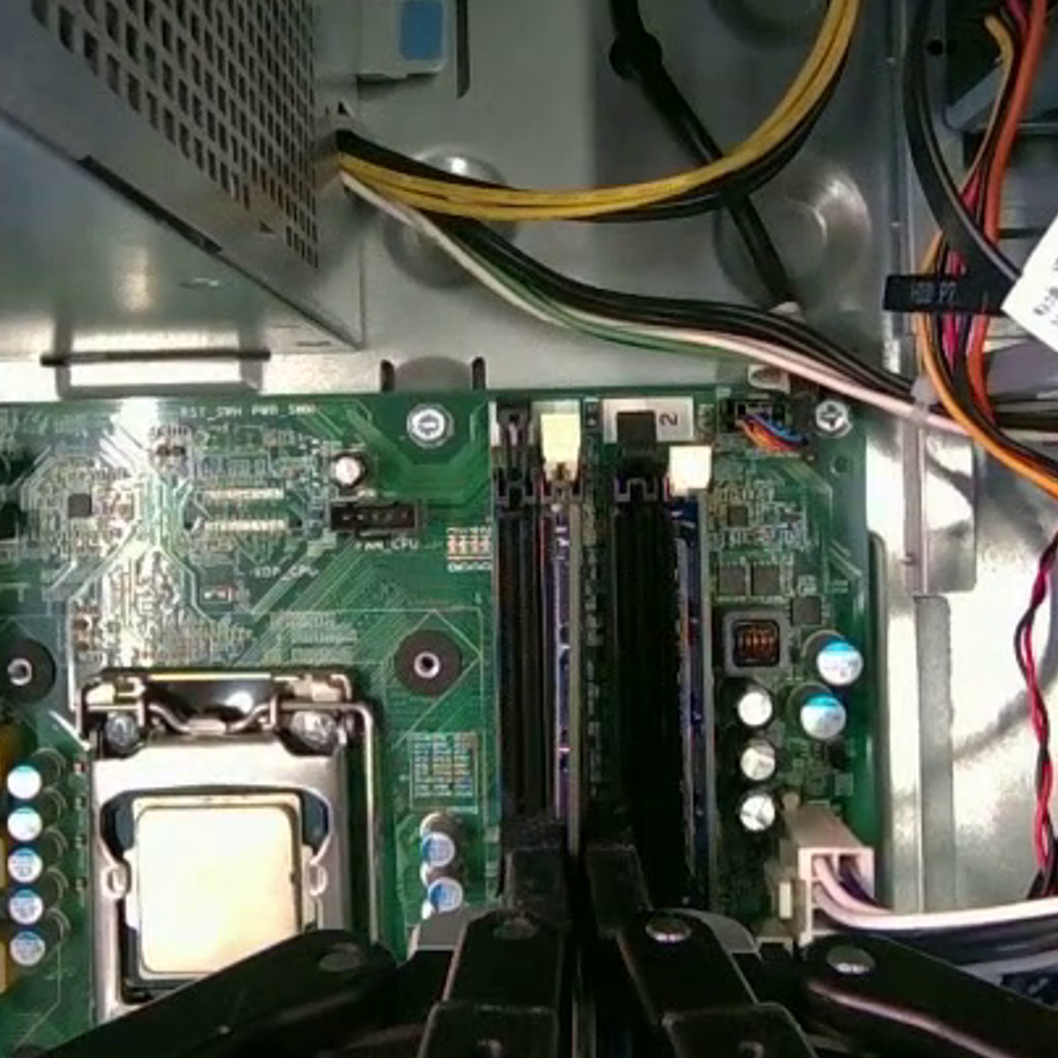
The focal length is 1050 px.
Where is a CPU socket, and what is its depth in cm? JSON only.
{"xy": [211, 872], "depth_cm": 18.3}
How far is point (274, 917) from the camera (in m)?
0.18
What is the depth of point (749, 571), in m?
0.19
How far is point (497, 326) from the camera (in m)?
0.20
